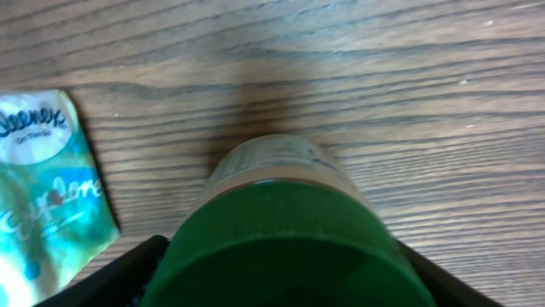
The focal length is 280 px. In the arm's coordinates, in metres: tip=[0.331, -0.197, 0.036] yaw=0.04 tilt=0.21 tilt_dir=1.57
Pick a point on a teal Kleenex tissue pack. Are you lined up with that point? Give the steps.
Teal Kleenex tissue pack: at (57, 225)
Where the gripper would land: (270, 201)
Gap right in the picture ≈ -0.083 m
Gap up in the picture ≈ 0.002 m
Picture right, in the arm's axes = (cos(yaw), sin(yaw)) = (cos(0.04), sin(0.04)) = (0.999, 0.040)
Picture up, in the arm's axes = (-sin(yaw), cos(yaw)) = (-0.040, 0.999)
Move = gap right * picture right + gap up * picture up = -0.083 * (0.999, 0.040) + 0.002 * (-0.040, 0.999) = (-0.083, -0.001) m
Target = tip + move = (0.331, -0.197) + (-0.083, -0.001) = (0.248, -0.198) m
Distance to move = sqrt((-0.083)^2 + (-0.001)^2) = 0.083 m
Lined up (within 0.02 m)? 0.083 >= 0.02, so no
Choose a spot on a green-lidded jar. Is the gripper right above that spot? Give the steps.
Green-lidded jar: at (283, 243)
Where the gripper would land: (270, 201)
Gap right in the picture ≈ 0.002 m
Gap up in the picture ≈ 0.025 m (as if seen from straight overhead; perspective puts the point's pixel below the landing spot)
Picture right, in the arm's axes = (cos(yaw), sin(yaw)) = (cos(0.04), sin(0.04)) = (0.999, 0.040)
Picture up, in the arm's axes = (-sin(yaw), cos(yaw)) = (-0.040, 0.999)
Move = gap right * picture right + gap up * picture up = 0.002 * (0.999, 0.040) + 0.025 * (-0.040, 0.999) = (0.001, 0.025) m
Target = tip + move = (0.331, -0.197) + (0.001, 0.025) = (0.332, -0.172) m
Distance to move = sqrt(0.001^2 + 0.025^2) = 0.025 m
Lined up (within 0.02 m)? 0.025 >= 0.02, so no
